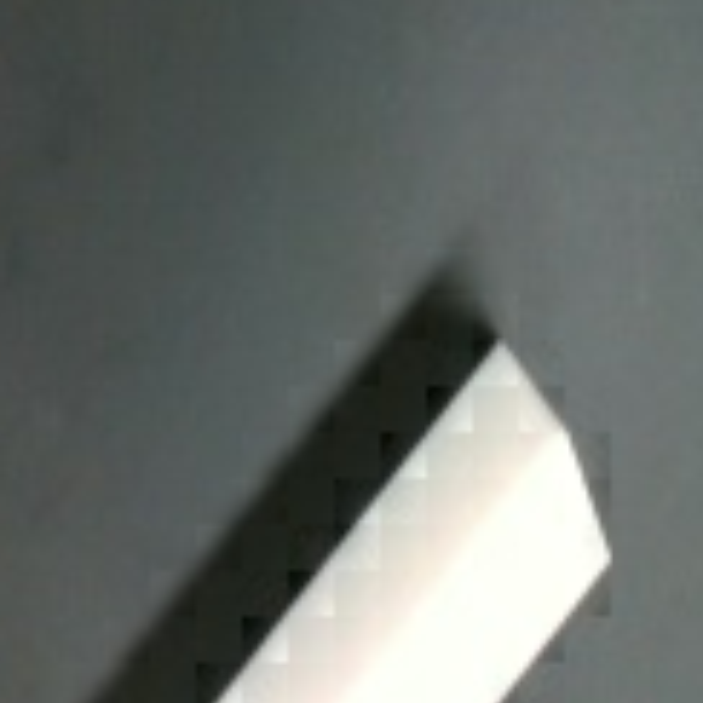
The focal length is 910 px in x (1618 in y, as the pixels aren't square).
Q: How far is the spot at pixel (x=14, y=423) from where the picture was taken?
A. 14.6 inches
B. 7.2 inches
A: B. 7.2 inches
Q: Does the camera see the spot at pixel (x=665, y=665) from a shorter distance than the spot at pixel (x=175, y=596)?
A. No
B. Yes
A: A. No
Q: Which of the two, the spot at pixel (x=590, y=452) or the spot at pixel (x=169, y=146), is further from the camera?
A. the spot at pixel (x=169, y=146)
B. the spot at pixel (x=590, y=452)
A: B. the spot at pixel (x=590, y=452)
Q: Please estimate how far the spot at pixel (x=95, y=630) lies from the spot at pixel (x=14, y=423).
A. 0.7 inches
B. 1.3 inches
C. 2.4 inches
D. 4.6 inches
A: B. 1.3 inches
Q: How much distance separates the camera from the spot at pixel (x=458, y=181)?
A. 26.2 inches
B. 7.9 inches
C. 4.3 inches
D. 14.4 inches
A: B. 7.9 inches
